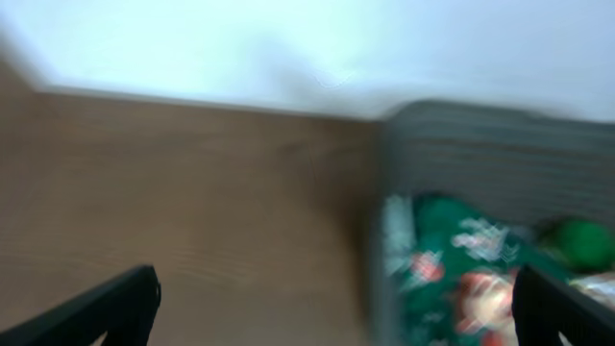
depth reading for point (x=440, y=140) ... 16 inches
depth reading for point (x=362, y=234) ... 21 inches
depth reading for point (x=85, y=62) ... 24 inches
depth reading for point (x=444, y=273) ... 16 inches
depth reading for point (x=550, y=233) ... 19 inches
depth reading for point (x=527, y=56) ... 20 inches
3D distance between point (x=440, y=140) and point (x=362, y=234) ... 9 inches
